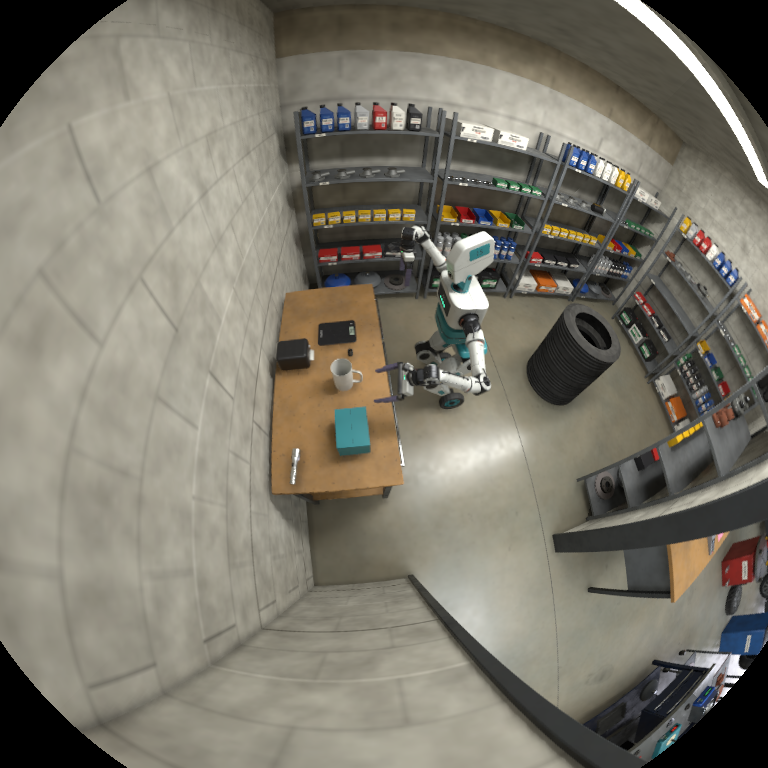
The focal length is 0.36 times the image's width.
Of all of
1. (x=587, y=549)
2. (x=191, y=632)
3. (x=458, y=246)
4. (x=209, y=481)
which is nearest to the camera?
(x=191, y=632)

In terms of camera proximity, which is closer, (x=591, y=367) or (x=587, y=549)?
(x=587, y=549)

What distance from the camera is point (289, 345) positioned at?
1.365m

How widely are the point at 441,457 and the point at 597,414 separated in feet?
5.881

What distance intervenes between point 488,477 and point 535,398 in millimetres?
924

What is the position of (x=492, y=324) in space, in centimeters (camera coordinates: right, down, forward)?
(116.3, -63.8, 278.5)

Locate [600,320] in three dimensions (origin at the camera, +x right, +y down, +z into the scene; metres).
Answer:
(1.874, -0.550, 1.858)

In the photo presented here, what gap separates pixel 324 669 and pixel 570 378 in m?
2.400

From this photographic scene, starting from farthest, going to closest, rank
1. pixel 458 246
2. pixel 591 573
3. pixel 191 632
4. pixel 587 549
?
pixel 591 573 > pixel 587 549 > pixel 458 246 > pixel 191 632

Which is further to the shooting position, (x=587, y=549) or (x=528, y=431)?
(x=528, y=431)

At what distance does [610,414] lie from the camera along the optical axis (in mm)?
2279

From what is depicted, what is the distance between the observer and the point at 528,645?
1257mm

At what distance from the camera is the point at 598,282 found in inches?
129.27

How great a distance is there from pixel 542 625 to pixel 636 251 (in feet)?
14.744

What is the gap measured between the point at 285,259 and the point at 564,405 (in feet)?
9.169

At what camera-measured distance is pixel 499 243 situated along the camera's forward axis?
2.344m

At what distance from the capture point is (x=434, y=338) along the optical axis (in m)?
1.992

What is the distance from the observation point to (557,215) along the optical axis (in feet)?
7.768

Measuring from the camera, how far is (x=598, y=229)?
8.085 ft

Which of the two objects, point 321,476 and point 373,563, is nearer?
point 321,476

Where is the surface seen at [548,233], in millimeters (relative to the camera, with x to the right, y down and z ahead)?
(1682, -1539, 2211)

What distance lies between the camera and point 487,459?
2.062m

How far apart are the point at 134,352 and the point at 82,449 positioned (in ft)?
0.796
